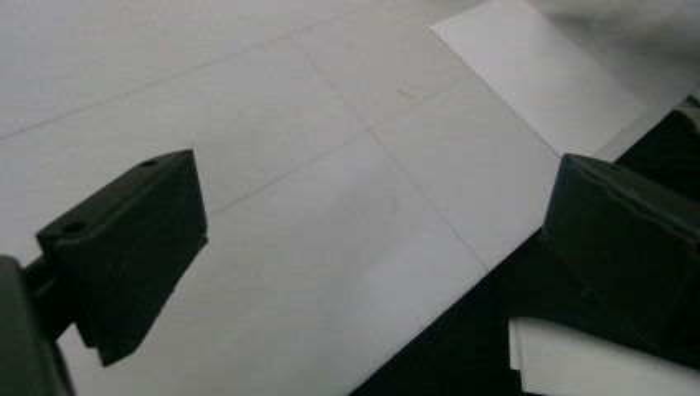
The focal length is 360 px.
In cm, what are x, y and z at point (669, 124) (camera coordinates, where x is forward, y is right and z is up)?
(28.7, 25.8, 6.0)

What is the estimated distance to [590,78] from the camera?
28.1 cm

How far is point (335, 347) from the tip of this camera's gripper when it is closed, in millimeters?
94

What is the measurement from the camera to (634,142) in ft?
0.85

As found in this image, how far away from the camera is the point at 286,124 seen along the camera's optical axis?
213mm

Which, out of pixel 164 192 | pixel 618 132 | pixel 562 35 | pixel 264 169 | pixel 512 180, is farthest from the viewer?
pixel 562 35

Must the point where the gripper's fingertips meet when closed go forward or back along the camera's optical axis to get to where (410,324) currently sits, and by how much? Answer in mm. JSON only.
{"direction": "forward", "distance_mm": 68}

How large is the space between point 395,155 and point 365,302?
0.09 m

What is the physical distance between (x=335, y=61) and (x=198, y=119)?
9.8 centimetres

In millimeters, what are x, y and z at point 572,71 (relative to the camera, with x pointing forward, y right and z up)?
(281, 175, 100)

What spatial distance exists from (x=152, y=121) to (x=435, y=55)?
194 mm

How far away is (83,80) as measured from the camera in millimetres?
203

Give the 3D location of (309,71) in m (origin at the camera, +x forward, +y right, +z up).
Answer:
(0.234, -0.027, 0.083)

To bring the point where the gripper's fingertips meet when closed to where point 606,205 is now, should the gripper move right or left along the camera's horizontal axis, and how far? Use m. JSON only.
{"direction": "right", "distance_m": 0.041}

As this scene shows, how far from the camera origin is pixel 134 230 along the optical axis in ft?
0.22

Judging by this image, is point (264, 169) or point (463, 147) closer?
point (264, 169)

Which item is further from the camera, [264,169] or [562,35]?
[562,35]

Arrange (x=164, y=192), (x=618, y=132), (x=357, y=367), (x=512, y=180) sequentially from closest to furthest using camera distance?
(x=164, y=192), (x=357, y=367), (x=512, y=180), (x=618, y=132)

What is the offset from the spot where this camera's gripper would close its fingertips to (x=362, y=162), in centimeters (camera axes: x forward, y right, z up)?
(10.3, 0.2, 1.6)

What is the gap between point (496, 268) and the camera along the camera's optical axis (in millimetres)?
197

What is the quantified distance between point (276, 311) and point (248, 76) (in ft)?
0.47

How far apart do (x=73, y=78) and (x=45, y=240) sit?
0.20 meters

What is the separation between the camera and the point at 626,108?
27.3 cm

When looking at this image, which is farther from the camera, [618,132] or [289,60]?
[618,132]

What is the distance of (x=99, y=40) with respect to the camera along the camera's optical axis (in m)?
0.22

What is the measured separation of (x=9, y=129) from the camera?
18.2 centimetres

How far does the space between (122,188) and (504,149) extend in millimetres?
222
